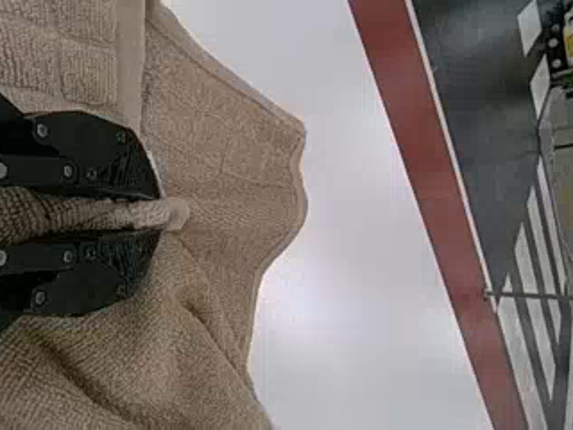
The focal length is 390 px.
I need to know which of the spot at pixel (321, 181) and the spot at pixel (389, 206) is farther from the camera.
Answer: the spot at pixel (389, 206)
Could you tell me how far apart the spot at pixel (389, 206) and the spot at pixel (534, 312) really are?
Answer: around 16.4 feet
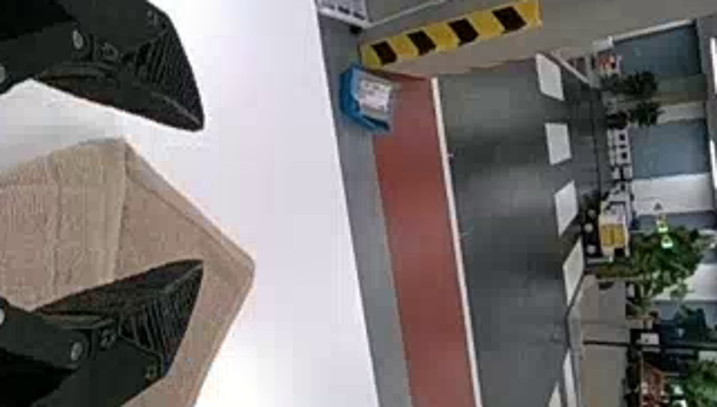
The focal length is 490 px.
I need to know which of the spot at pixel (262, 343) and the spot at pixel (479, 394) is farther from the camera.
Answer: the spot at pixel (479, 394)
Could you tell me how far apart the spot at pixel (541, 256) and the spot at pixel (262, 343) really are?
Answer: around 17.3 feet
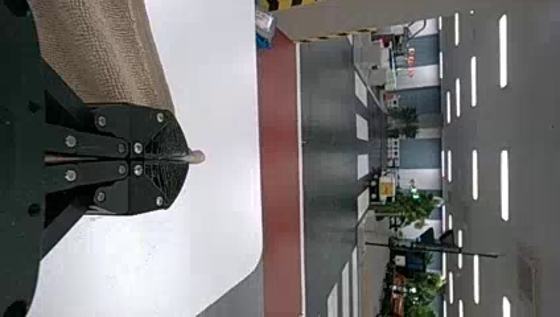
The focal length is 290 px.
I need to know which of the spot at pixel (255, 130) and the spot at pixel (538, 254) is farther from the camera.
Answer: the spot at pixel (538, 254)
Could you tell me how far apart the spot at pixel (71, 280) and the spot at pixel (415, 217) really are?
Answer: around 28.9 feet
